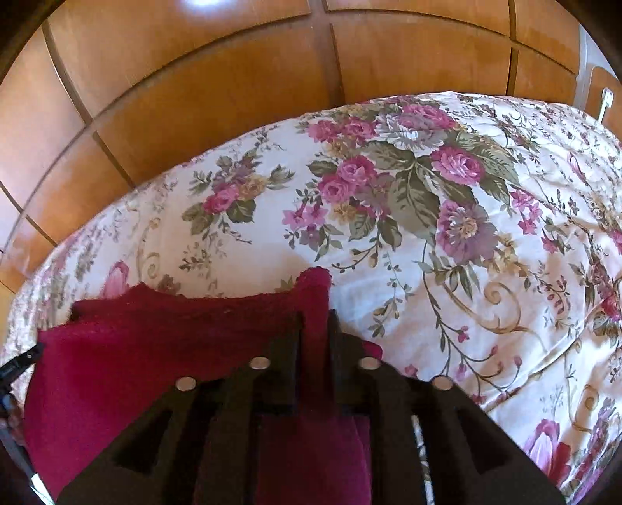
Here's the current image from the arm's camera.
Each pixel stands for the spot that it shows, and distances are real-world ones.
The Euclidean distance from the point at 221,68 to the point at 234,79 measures 26 mm.
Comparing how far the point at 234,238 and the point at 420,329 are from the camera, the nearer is the point at 420,329.
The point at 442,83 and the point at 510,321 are 399 mm apart.
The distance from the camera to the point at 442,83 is 282 mm.
